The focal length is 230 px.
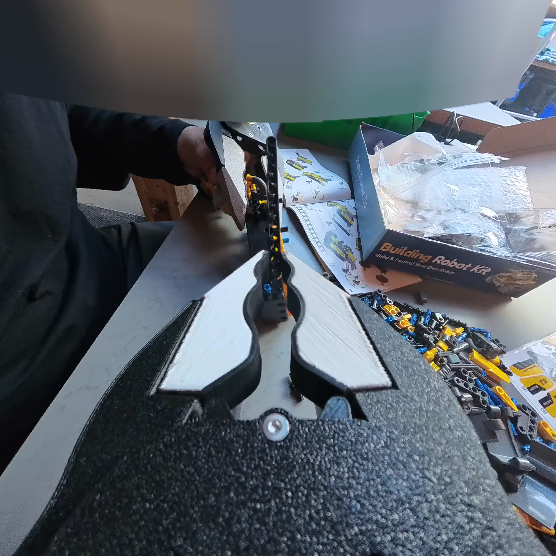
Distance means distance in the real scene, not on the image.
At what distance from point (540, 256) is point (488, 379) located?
5.29 inches

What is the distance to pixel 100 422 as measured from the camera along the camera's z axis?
0.183 ft

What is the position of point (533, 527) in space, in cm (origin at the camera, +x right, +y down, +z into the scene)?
(18.5, 18.1, 16.9)

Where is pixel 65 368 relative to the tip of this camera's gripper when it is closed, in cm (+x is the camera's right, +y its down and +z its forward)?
(-20.7, 10.2, 7.5)

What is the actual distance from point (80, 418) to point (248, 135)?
30.2 centimetres

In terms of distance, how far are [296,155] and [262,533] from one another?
526mm

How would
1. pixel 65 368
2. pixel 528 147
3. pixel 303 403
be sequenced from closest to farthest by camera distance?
pixel 303 403
pixel 65 368
pixel 528 147

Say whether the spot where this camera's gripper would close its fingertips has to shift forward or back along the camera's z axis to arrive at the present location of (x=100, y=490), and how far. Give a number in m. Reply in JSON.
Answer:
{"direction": "back", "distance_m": 0.110}

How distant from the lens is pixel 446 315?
287mm

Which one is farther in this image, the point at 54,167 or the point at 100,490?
the point at 54,167

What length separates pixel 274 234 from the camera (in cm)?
15.4

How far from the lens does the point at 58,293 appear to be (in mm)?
227

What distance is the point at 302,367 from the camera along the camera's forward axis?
0.231 ft

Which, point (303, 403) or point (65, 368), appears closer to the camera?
point (303, 403)

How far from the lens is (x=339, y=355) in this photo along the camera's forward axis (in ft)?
0.239

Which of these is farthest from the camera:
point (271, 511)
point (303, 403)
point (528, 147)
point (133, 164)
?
point (528, 147)

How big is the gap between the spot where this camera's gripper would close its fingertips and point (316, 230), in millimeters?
195

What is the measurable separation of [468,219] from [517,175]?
0.538 ft

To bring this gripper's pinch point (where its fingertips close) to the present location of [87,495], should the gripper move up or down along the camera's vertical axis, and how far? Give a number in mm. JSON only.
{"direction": "down", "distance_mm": 56}

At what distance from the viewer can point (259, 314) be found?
222 mm

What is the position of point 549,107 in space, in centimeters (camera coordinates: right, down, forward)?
(294.5, -185.0, 252.8)

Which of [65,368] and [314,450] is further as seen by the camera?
[65,368]

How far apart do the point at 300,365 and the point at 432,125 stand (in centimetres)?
85.9

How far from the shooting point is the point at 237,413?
18.6 cm

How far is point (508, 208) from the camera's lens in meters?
0.313

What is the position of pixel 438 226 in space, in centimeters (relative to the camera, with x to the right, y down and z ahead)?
(22.3, -7.2, 32.3)

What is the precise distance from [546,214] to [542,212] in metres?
0.013
